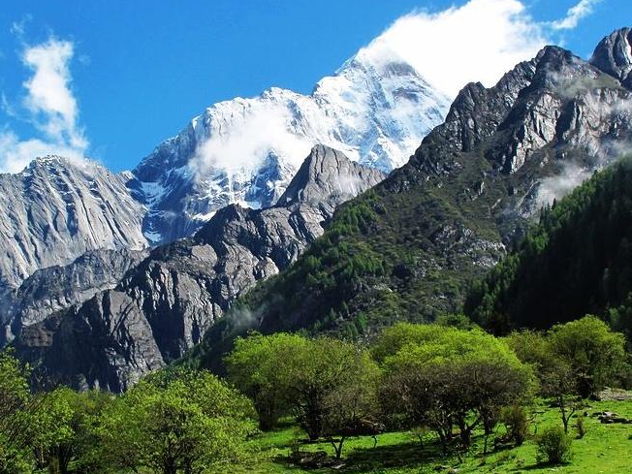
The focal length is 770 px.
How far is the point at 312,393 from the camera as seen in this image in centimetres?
7424

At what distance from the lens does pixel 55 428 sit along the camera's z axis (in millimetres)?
42350

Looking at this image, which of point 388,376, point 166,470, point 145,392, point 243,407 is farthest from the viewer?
point 388,376

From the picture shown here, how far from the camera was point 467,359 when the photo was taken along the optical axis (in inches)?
2778

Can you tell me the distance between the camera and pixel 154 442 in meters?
38.5

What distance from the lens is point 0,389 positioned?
3921cm

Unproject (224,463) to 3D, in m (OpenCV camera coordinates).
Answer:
(-4.90, 12.16, 40.18)

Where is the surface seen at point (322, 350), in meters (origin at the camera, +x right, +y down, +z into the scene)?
(0.62, 11.75, 78.65)

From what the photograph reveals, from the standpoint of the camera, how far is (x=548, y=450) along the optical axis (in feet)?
164

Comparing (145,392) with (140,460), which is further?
(145,392)

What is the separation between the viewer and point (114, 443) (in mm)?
40839

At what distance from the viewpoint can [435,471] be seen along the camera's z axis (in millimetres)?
52610

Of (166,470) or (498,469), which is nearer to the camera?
(166,470)

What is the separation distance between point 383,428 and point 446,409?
19.4 meters

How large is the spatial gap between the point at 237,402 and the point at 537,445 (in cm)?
2135

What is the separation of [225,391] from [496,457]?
2007 centimetres

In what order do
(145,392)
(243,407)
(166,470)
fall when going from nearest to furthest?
(166,470) < (145,392) < (243,407)

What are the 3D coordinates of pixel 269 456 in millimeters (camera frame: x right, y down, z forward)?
(-3919, 18705, 64271)

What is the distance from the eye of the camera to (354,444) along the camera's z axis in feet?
227

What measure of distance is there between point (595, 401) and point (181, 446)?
53045 millimetres

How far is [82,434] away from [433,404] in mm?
36933

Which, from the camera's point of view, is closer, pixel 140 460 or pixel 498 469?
pixel 140 460

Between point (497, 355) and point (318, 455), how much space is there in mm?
24298
